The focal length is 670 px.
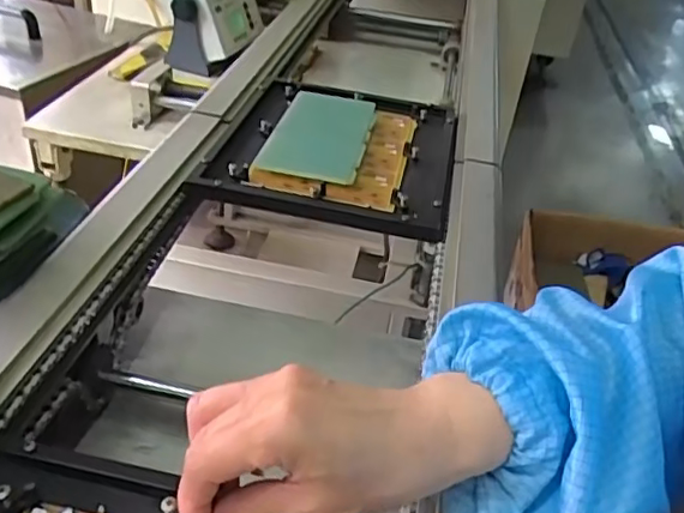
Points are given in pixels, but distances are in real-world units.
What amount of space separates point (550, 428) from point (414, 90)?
1073 mm

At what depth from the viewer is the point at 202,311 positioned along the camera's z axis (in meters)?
0.630

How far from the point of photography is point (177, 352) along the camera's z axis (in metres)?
0.581

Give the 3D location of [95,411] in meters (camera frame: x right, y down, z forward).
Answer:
(-0.186, 0.117, 0.508)

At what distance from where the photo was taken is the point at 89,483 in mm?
350

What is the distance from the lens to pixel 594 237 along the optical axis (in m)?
0.864

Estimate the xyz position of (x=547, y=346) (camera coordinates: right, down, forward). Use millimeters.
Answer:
(95, 42, 309)

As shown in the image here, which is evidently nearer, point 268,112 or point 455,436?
point 455,436

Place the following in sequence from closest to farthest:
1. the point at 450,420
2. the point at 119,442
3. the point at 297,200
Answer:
the point at 450,420
the point at 119,442
the point at 297,200

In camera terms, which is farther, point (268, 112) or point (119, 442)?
point (268, 112)

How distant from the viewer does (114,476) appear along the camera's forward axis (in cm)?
35.3

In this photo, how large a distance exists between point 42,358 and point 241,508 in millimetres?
191

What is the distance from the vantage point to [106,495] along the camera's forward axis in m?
0.349

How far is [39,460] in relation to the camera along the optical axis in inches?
13.89

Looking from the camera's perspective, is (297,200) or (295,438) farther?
(297,200)

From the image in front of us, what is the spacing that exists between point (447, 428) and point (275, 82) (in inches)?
22.71

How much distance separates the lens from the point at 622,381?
328mm

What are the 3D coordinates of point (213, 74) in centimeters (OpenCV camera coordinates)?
(-21.2, -29.8, 110.2)

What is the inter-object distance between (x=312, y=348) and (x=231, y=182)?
0.168 meters

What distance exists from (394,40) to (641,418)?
3.886 ft

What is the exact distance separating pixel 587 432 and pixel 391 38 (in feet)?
3.943

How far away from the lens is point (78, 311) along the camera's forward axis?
0.462 m

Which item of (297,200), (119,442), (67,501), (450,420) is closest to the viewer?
(450,420)
